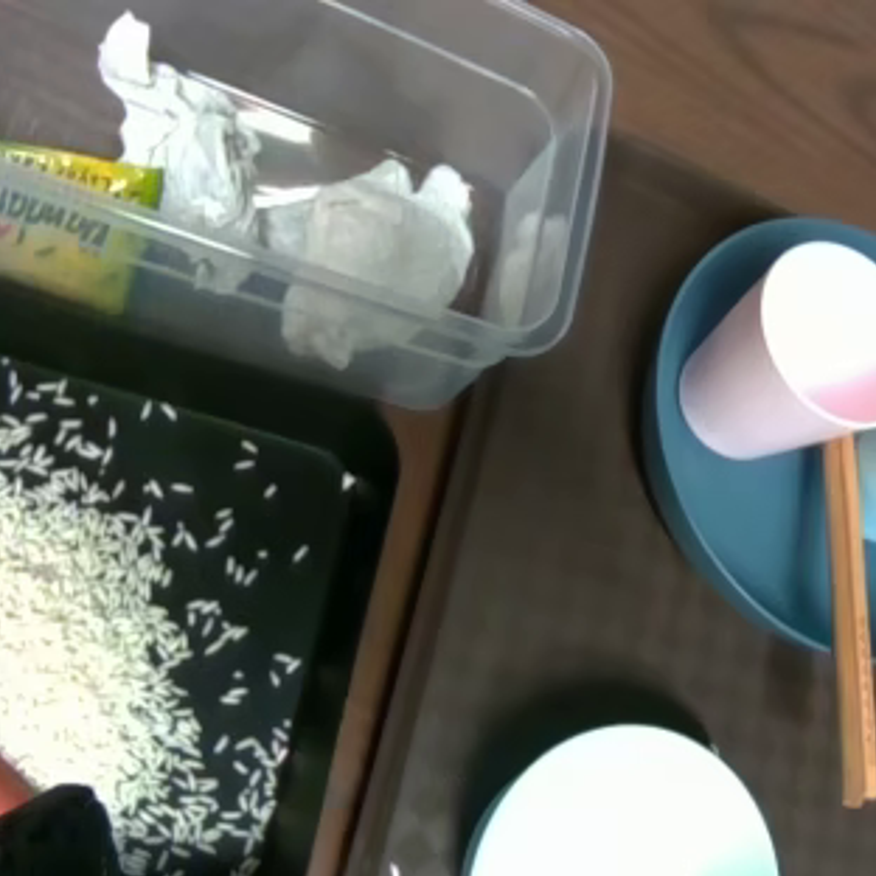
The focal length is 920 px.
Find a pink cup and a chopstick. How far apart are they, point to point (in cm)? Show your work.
Pink cup: pixel (804, 366), depth ≈ 35.7 cm
Chopstick: pixel (860, 784), depth ≈ 32.8 cm
Gap in the image plane ≈ 15.6 cm
Depth gap = 35.7 − 32.8 = 2.9 cm
Distance = √(gap in the image plane² + depth gap²) = √(15.6² + 2.9²) = 15.9 cm
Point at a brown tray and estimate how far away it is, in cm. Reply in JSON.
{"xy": [574, 635], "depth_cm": 37.7}
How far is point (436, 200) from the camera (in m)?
0.381
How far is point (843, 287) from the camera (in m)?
0.363
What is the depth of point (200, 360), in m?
0.334
